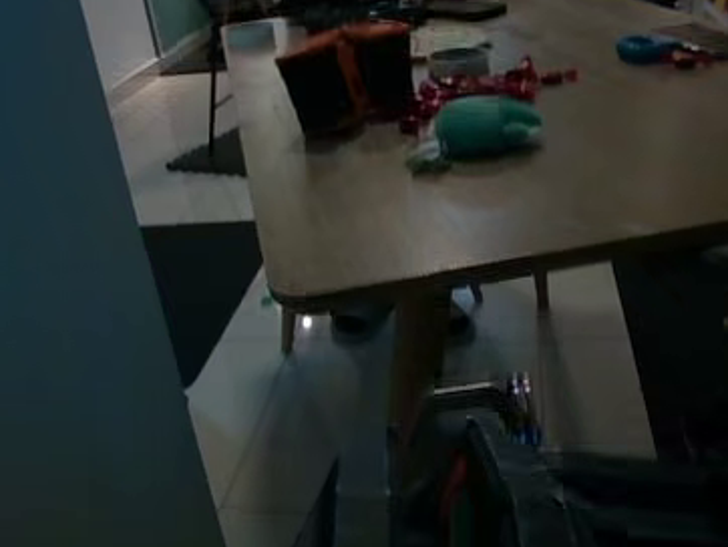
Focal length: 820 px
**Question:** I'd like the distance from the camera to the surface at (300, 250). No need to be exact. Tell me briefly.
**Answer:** The camera is 24 inches from the surface at (300, 250).

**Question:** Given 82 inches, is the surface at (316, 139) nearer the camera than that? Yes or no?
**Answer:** Yes.

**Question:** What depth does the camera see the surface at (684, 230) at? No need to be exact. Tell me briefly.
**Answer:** About 23 inches from the camera.

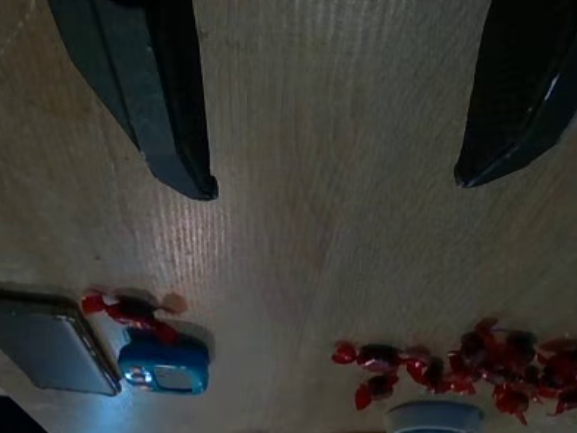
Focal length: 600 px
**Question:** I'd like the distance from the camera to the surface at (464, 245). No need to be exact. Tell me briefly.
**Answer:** The camera is 11 inches from the surface at (464, 245).

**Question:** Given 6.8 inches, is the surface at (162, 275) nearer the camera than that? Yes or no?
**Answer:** No.

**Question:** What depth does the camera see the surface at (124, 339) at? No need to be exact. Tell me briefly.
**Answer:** About 17 inches from the camera.

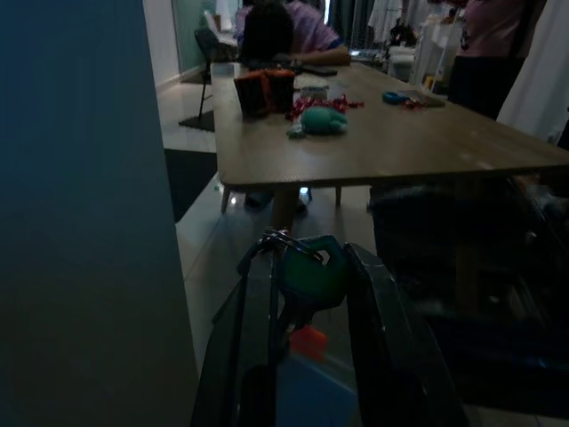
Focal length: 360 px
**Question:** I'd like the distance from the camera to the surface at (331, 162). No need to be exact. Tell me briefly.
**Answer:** The camera is 24 inches from the surface at (331, 162).

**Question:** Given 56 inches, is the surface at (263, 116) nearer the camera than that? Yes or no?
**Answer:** Yes.

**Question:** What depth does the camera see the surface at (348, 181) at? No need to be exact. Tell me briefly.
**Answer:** About 22 inches from the camera.

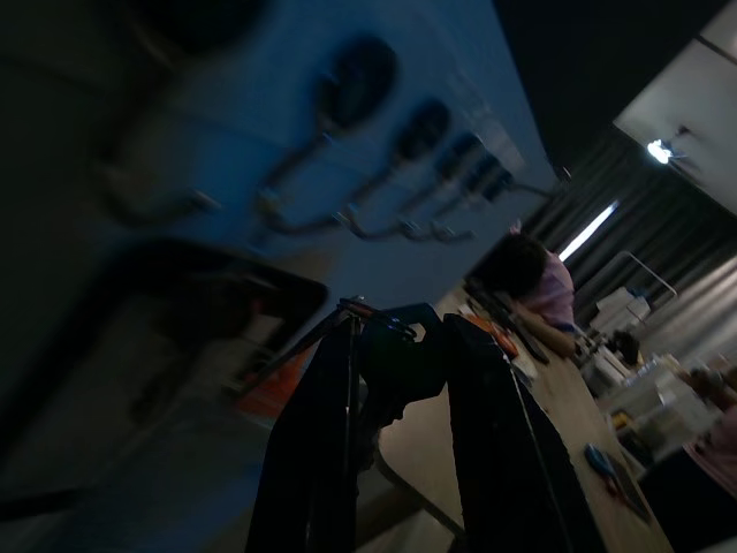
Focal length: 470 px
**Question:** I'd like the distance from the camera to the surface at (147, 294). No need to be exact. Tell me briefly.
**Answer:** The camera is 4 inches from the surface at (147, 294).

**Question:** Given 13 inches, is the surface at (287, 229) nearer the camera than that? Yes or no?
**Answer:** Yes.

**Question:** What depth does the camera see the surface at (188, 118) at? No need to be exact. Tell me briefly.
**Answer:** About 3 inches from the camera.

